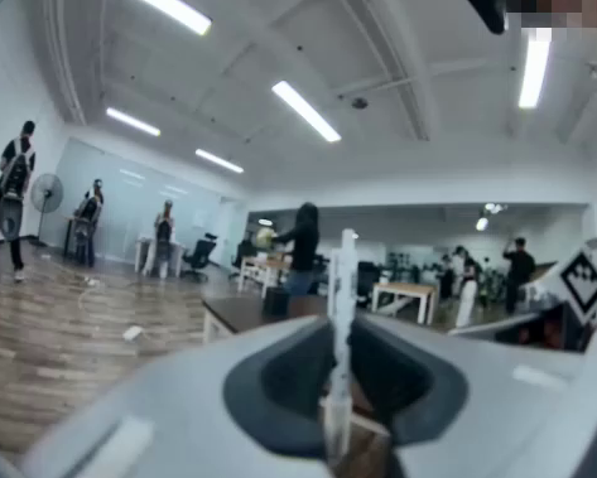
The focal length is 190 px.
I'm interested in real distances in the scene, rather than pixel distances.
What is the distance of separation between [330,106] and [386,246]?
4031 millimetres

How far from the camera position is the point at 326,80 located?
2287 millimetres

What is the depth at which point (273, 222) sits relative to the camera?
6259 millimetres

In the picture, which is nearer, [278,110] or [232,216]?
[278,110]

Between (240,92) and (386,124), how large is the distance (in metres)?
2.784

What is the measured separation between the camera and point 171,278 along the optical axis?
3815 mm

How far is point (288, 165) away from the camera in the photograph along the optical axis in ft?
16.607

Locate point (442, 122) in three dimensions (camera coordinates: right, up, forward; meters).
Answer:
(2.282, 1.916, 2.198)

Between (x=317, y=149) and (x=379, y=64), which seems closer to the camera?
(x=379, y=64)

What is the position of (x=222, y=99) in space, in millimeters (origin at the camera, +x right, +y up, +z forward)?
(-1629, 2713, 3217)

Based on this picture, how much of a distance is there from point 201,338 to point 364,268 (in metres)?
2.445

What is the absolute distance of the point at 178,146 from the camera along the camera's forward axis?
4.385 meters

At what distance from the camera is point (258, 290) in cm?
439.3

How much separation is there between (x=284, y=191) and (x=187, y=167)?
268.3 cm

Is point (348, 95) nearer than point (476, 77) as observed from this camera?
No

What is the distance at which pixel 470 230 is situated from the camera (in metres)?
4.002

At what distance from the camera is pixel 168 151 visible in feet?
13.964
